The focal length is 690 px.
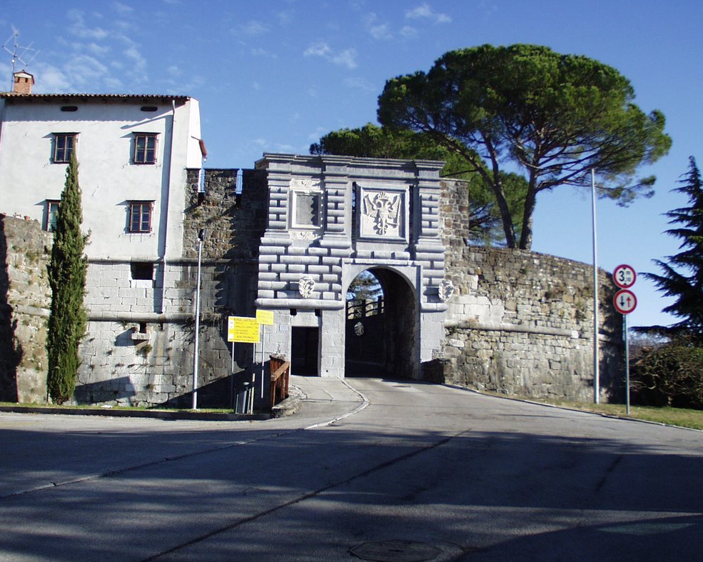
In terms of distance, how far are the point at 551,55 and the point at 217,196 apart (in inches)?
555

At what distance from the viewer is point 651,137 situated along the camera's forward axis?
27170mm

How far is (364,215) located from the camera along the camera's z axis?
23.6m

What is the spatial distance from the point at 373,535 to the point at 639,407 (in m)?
17.2

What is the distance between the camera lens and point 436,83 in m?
28.2

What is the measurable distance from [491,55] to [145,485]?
24786 mm

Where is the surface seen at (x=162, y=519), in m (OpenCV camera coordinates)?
(-1.30, 1.64, 4.74)

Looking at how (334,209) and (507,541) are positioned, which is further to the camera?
(334,209)

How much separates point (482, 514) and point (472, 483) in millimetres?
1159

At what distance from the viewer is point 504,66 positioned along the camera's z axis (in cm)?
2680

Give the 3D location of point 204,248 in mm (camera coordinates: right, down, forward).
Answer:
(-5108, -1116, 24030)

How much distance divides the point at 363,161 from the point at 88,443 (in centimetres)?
1650

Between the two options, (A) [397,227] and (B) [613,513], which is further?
(A) [397,227]

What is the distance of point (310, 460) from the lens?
24.0 feet

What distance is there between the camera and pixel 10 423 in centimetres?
1207

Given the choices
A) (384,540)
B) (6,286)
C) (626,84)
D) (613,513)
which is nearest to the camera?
(384,540)

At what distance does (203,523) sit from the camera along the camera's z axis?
4.64m

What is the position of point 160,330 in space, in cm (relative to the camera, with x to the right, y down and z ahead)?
(-653, 171, 2369)

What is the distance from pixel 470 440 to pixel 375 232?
577 inches

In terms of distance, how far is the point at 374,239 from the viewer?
2352 cm

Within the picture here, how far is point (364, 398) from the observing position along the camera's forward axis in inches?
645

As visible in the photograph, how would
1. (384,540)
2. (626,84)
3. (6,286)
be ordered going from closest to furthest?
(384,540) → (6,286) → (626,84)

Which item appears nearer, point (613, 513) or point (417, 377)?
point (613, 513)
